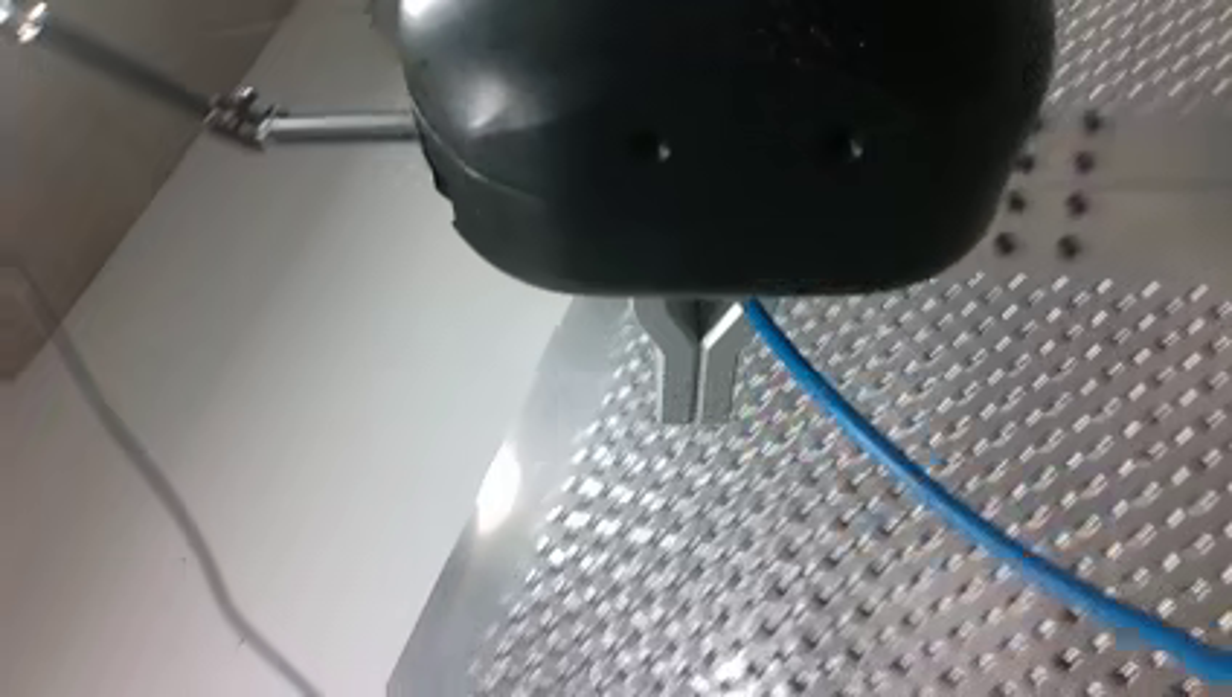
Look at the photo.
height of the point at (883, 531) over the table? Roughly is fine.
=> It's 0.00 metres up.
